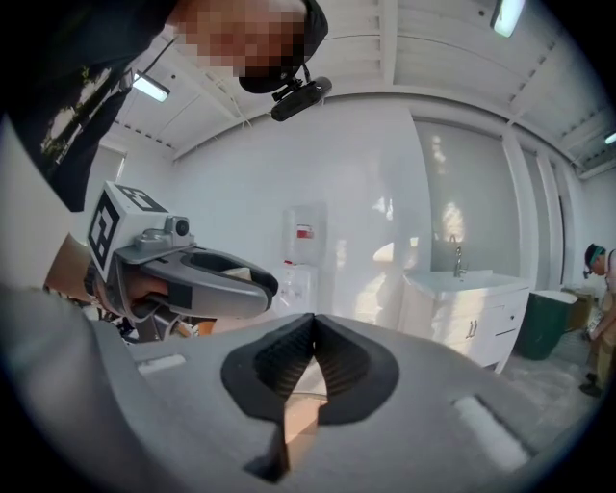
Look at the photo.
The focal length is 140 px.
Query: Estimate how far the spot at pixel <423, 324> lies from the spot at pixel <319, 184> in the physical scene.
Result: Just about 1477mm.
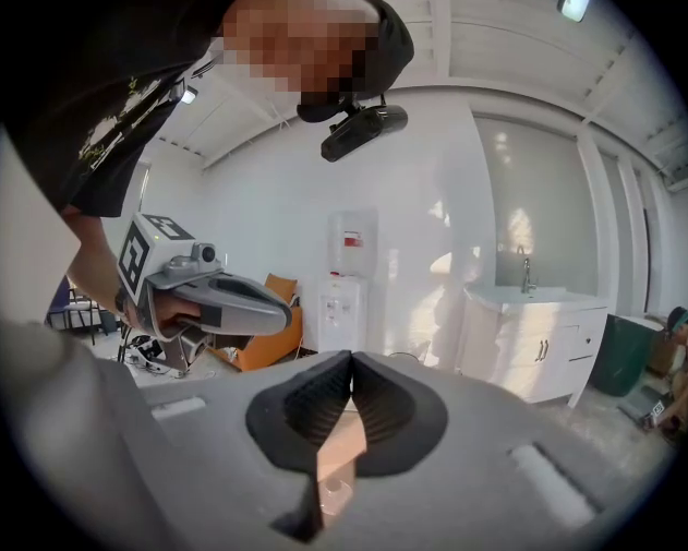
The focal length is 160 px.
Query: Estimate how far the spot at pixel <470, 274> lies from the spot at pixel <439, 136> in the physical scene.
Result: Just about 1276mm.
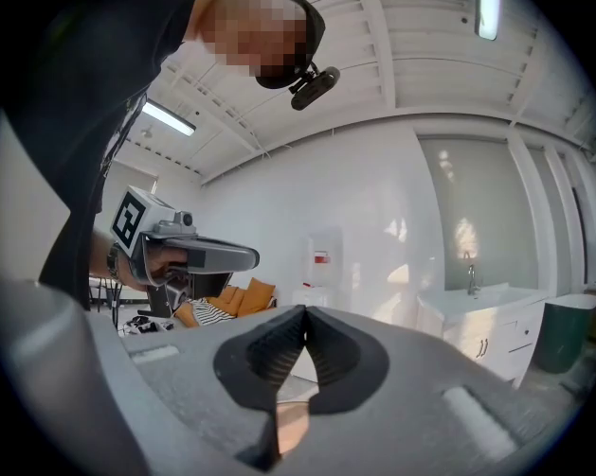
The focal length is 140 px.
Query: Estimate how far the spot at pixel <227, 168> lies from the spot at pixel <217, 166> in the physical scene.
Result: Just about 440mm.
